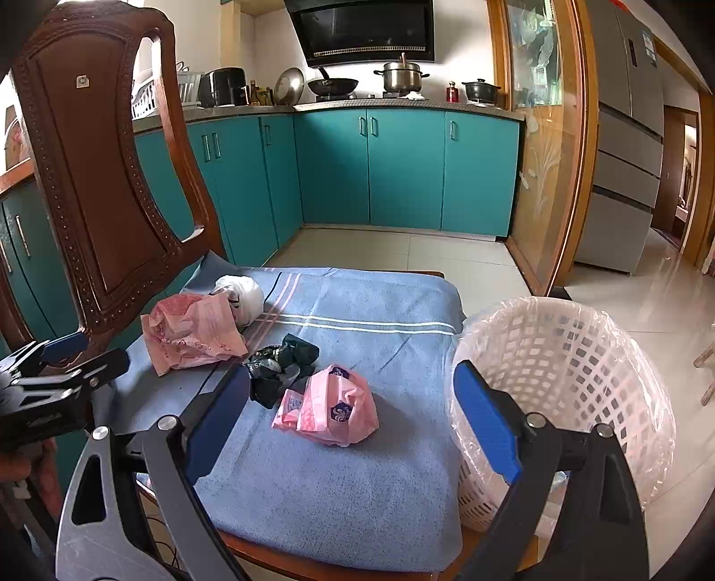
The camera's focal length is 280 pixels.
Kindly provide the distance between the white lattice basket at (563, 358) and the crumpled dark green packet at (282, 364). Round it.
Answer: Looks like 14 inches.
what is distance of the pink wrapper at (331, 407) to the camera
Round it.
Answer: The camera is 7 inches from the pink wrapper at (331, 407).
How far are the point at (430, 386) and the pink wrapper at (331, 407) from each other? Round it.
Answer: It's about 4 inches.
Range to the white lattice basket at (563, 358)? Round it.
Answer: Somewhere near 11 inches.
Compared to the point at (401, 465), how much farther from the lens is the crumpled dark green packet at (282, 364)? Round it.
Answer: 2 inches.
distance camera the point at (410, 418)
Round it.
Answer: About 9 inches from the camera.
between the point at (430, 386) and the point at (398, 502) which is further from camera
Answer: The point at (430, 386) sits farther back.
